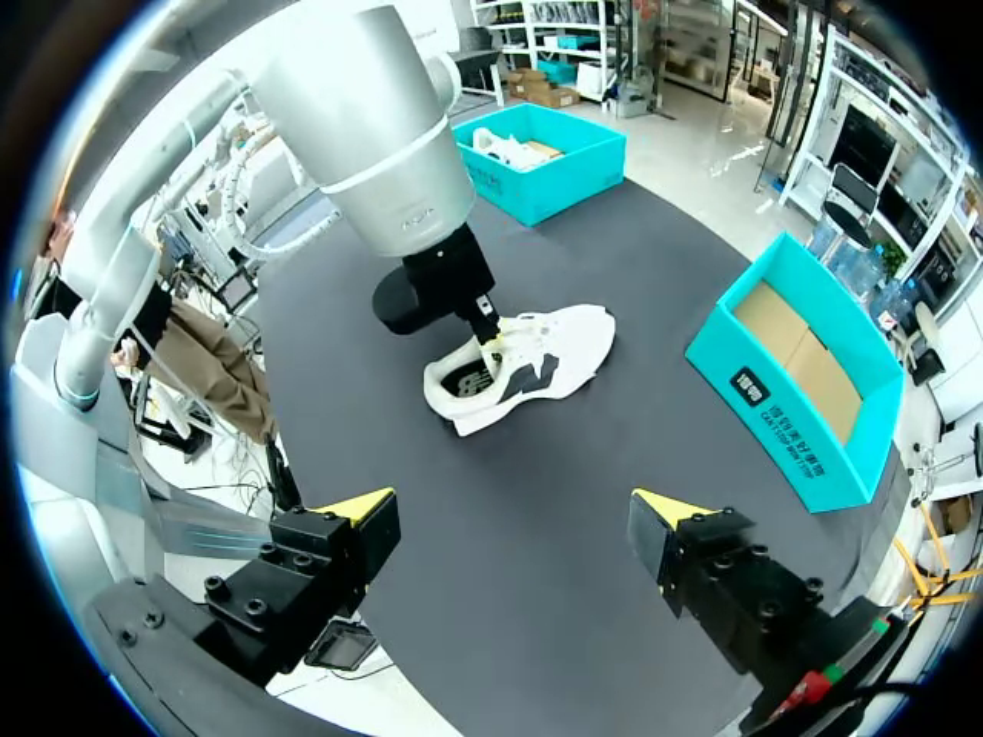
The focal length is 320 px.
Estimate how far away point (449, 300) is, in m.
0.28
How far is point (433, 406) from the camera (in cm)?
39.9
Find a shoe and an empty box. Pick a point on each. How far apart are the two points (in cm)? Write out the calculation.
Shoe: pixel (538, 358), depth ≈ 41.9 cm
Empty box: pixel (791, 403), depth ≈ 29.8 cm
Difference in the image plane ≈ 32.6 cm
Depth difference = 41.9 - 29.8 = 12.1 cm
Straight-line distance = √(difference in the image plane² + depth difference²) = √(32.6² + 12.1²) = 34.8 cm
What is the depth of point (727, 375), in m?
0.40
